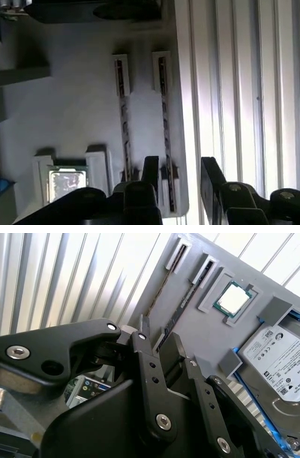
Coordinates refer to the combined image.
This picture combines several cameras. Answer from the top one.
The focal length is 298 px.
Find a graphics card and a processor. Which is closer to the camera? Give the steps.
Graphics card: pixel (92, 4), depth ~ 19.4 cm
Processor: pixel (67, 182), depth ~ 26.3 cm
Compare the depths: 19.4 < 26.3
Closer: graphics card
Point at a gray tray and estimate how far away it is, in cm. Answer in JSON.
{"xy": [70, 109], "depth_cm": 27.0}
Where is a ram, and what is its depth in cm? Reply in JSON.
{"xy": [166, 140], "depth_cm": 27.5}
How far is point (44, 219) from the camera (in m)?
0.091
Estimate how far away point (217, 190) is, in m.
0.119
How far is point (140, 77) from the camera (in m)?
0.270
